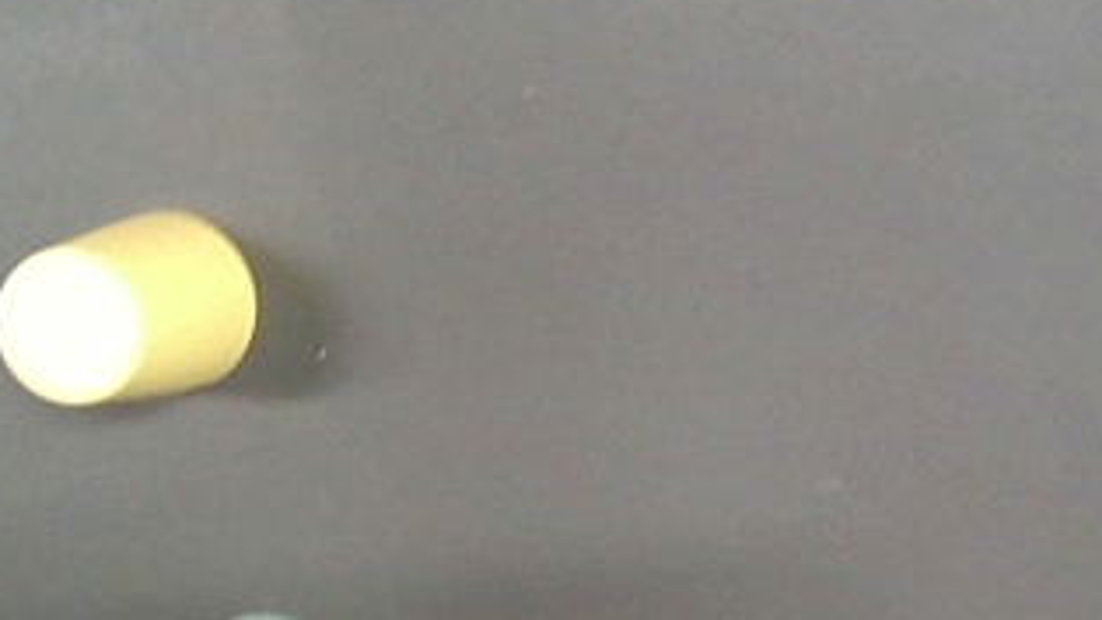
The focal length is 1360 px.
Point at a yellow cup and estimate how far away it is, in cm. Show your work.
Pixel: (134, 310)
Endpoints: (105, 230), (146, 397)
Apparent span = sqrt((146 - 105)**2 + (397 - 230)**2) = 172 px
True span ~ 6.5 cm
Distance = focal length * true span / apparent span = 1360 * 6.5 / 172 = 51.4 cm
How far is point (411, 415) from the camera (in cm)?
58.0
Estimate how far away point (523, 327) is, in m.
0.57
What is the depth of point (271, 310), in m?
0.57
